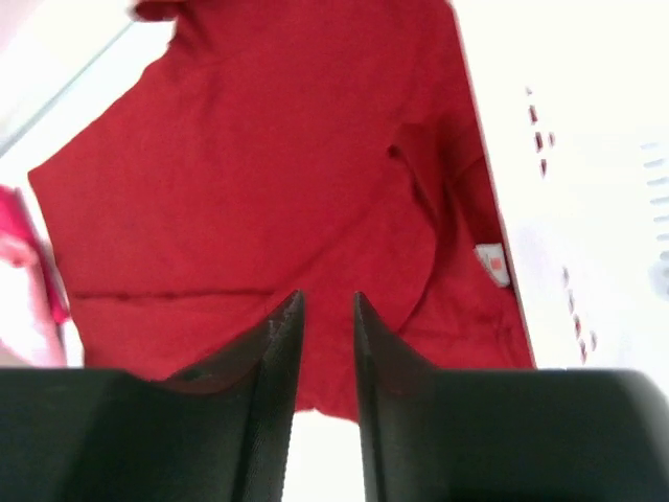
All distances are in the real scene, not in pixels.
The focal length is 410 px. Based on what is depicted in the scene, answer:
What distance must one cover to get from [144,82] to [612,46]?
406 millimetres

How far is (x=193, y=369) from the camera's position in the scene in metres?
0.081

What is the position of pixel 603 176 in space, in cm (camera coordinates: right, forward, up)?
(14.1, 22.1, 3.9)

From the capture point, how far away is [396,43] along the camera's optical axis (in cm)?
27.0

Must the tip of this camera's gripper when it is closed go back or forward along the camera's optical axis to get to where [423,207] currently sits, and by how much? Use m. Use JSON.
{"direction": "forward", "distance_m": 0.126}

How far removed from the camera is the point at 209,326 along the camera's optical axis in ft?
1.409

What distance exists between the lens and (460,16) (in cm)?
24.4

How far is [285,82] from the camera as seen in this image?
1.063ft

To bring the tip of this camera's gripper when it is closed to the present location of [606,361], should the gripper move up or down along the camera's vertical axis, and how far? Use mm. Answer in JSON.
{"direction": "down", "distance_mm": 47}

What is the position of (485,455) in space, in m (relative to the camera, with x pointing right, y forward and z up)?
(0.010, 0.030, -0.015)

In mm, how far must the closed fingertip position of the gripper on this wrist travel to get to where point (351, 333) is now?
186

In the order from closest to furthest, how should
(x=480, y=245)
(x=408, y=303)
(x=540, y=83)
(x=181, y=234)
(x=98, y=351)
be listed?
(x=540, y=83) < (x=480, y=245) < (x=408, y=303) < (x=181, y=234) < (x=98, y=351)

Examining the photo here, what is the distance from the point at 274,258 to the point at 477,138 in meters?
0.196

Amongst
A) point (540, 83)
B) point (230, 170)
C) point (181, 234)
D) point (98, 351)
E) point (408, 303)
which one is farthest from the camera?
point (98, 351)

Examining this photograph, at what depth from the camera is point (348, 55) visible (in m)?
0.291

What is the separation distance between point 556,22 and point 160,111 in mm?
357

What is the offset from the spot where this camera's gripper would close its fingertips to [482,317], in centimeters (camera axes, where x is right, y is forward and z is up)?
(9.7, 12.0, -2.7)

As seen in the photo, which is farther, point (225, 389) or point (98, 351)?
point (98, 351)

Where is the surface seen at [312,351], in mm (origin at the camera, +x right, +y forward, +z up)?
(-27, 354, -90)

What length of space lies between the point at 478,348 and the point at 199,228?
0.286m

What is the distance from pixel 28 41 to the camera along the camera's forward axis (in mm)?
401

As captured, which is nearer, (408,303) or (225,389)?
(225,389)

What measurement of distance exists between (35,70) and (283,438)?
0.537m

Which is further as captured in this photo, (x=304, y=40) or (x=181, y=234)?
(x=181, y=234)

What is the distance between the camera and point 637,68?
0.203 metres

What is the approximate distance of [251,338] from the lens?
0.100 meters
